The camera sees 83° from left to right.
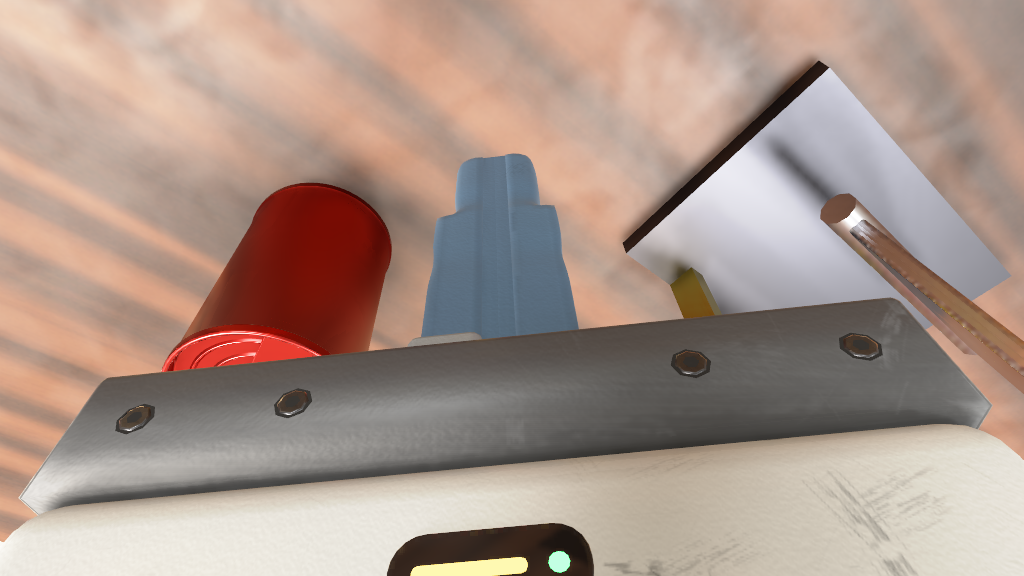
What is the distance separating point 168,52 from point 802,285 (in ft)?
0.85

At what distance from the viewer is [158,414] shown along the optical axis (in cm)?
7.5

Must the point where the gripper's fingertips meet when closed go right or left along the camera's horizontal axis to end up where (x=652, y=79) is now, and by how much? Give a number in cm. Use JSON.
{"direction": "right", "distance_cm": 5.3}

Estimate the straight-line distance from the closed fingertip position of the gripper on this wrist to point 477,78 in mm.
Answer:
59

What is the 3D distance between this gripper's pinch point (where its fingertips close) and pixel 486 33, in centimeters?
6.3

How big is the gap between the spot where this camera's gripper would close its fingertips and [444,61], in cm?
6.2

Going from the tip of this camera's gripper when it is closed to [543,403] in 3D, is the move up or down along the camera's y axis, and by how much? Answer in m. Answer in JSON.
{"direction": "down", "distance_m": 0.042}

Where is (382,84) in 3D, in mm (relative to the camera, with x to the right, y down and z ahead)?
(-45, -70, 199)

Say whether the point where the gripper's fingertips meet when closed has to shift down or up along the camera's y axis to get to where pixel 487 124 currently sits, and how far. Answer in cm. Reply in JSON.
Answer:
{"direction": "up", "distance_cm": 3.1}

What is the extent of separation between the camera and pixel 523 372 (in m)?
0.07

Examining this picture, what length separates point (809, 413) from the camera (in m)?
0.06

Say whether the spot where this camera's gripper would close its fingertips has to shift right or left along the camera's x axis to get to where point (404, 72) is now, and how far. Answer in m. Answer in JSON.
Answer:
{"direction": "left", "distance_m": 0.033}

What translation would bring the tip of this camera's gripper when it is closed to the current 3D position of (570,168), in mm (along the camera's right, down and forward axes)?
(26, -18, 60)

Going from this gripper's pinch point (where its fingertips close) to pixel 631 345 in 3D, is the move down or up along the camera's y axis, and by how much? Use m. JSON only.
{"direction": "down", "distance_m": 0.035}

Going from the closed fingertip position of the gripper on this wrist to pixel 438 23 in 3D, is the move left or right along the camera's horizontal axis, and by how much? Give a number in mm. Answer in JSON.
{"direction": "left", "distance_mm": 20}

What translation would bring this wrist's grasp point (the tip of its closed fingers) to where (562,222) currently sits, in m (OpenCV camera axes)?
(0.024, 0.001, 0.075)

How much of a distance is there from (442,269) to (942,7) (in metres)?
0.20

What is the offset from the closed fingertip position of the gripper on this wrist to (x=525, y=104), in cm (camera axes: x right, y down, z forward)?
(0.9, -3.7, 4.4)

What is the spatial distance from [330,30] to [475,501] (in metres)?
0.18

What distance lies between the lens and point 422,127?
0.21m
